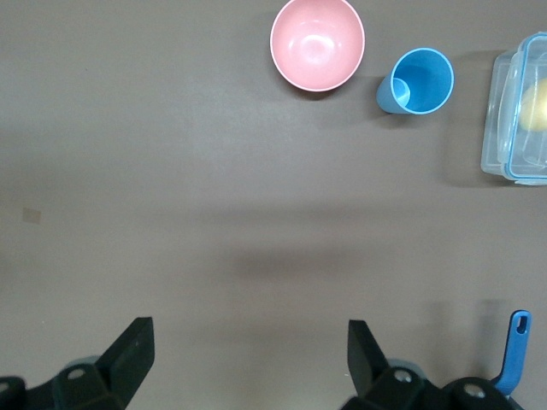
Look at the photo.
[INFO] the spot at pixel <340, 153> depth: 54.5 cm.
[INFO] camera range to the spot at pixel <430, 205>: 56.0 cm.
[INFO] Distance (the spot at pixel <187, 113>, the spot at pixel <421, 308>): 52.7 cm.
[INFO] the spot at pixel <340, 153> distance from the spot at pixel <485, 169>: 24.0 cm.
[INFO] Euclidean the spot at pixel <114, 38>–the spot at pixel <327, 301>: 55.7 cm.
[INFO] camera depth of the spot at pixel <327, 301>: 58.5 cm.
